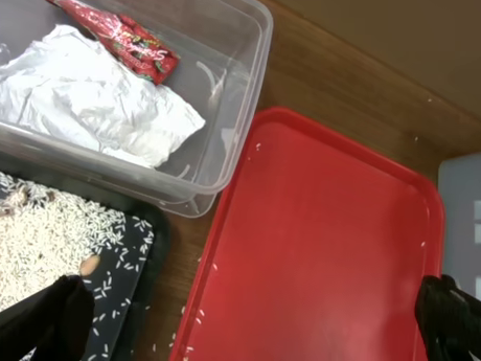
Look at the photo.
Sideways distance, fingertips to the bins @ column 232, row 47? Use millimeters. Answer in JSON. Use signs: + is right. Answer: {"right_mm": -25}
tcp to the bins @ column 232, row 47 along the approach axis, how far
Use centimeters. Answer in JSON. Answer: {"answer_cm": 32.1}
